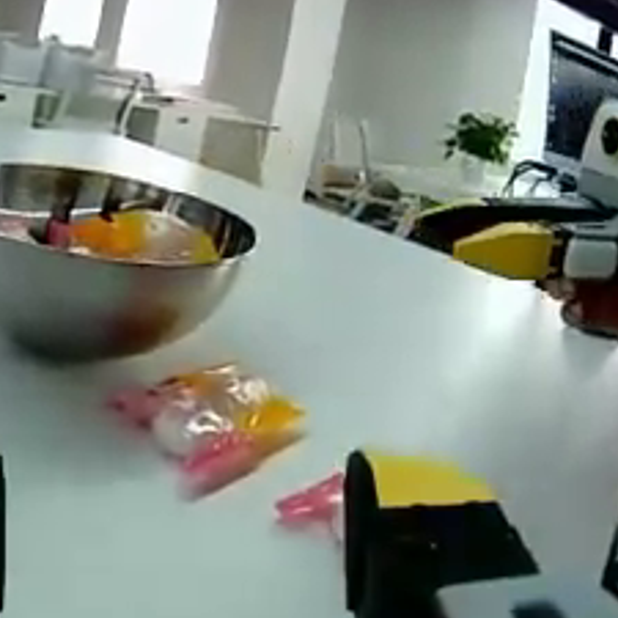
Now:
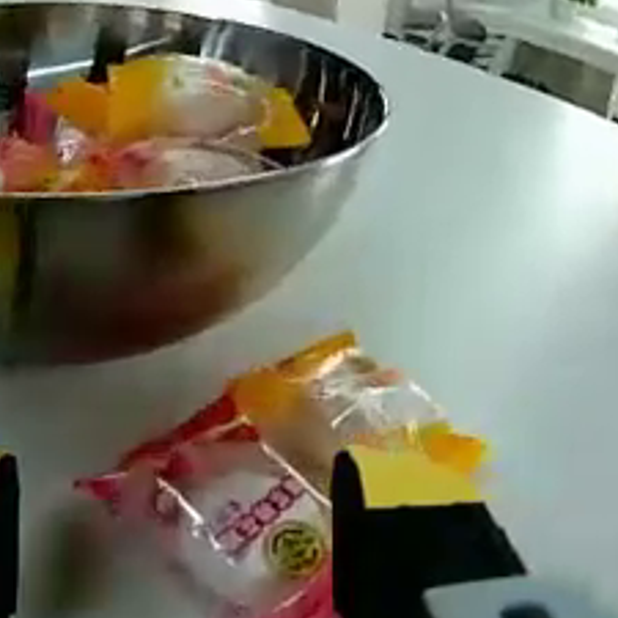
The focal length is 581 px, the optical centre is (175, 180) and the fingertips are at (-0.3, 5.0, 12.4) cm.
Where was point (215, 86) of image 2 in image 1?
[170, 229]
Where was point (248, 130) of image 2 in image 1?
[187, 253]
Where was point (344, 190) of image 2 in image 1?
[233, 277]
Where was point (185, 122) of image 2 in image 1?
[154, 246]
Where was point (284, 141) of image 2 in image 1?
[207, 259]
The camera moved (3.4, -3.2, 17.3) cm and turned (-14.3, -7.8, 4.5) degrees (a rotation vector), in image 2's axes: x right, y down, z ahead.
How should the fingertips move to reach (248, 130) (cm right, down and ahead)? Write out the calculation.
Match in image 1: (187, 253)
Lens distortion: small
With the camera's turn undone = (187, 253) rotated by (14.3, 7.8, -4.5) degrees = (267, 103)
Disparity in y = 103 - 130 = -27 px
Pixels from centre = 103 - 180 = -77 px
Depth = (focal length × move down - pixels from centre × move ahead) / disparity = (581 × (-3.2) - (-77) × 17.3) / (-27) = (-1859.2 - (-1332.1)) / (-27) = -527.1 / (-27) = 19.5 cm
Right of the camera = (x - centre x) × depth / focal length = (248 - 175) × 19.5 / 581 = 2.5 cm
Down from the camera = (y - centre y) × depth / focal length = (130 - 180) × 19.5 / 581 = -1.7 cm
From the fingertips = (right, down, depth) - fingertips = (2.5, -1.7, 19.5) - (-0.3, 5.0, 12.4) = (2.8, -6.7, 7.1) cm
If I closed now, would that point be between the fingertips? no
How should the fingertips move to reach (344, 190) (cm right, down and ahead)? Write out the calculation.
Match in image 1: (233, 277)
Lens distortion: small
With the camera's turn undone = (233, 277) rotated by (14.3, 7.8, -4.5) degrees = (316, 123)
Disparity in y = 123 - 190 = -67 px
Pixels from centre = 123 - 180 = -57 px
Depth = (focal length × move down - pixels from centre × move ahead) / disparity = (581 × (-3.2) - (-57) × 17.3) / (-67) = (-1859.2 - (-986.1)) / (-67) = -873.1 / (-67) = 13.0 cm
Right of the camera = (x - centre x) × depth / focal length = (344 - 175) × 13.0 / 581 = 3.8 cm
Down from the camera = (y - centre y) × depth / focal length = (190 - 180) × 13.0 / 581 = 0.2 cm
From the fingertips = (right, down, depth) - fingertips = (3.8, 0.2, 13.0) - (-0.3, 5.0, 12.4) = (4.1, -4.8, 0.6) cm
If I closed now, would that point be between the fingertips? no
